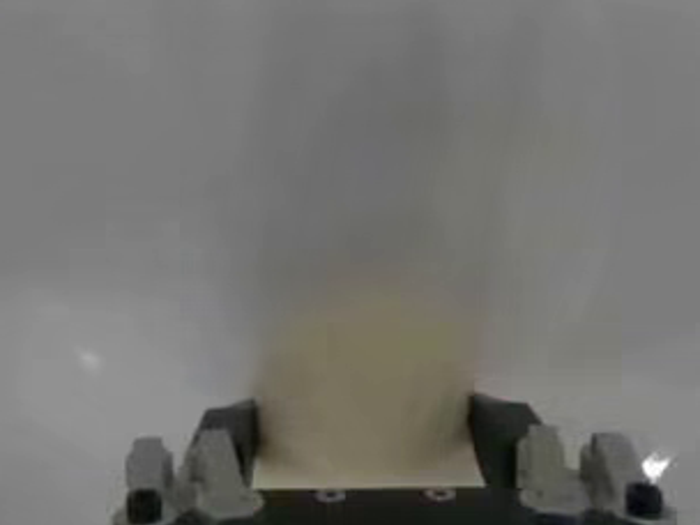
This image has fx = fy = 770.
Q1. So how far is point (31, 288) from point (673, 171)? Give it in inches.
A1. roughly 8.0 in

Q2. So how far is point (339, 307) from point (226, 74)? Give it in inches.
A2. roughly 3.0 in

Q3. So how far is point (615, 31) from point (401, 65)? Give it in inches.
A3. roughly 2.7 in

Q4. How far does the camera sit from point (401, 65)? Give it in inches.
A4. roughly 9.1 in

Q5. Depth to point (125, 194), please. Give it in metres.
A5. roughly 0.220 m

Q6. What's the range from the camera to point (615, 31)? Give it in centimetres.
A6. roughly 23.8 cm

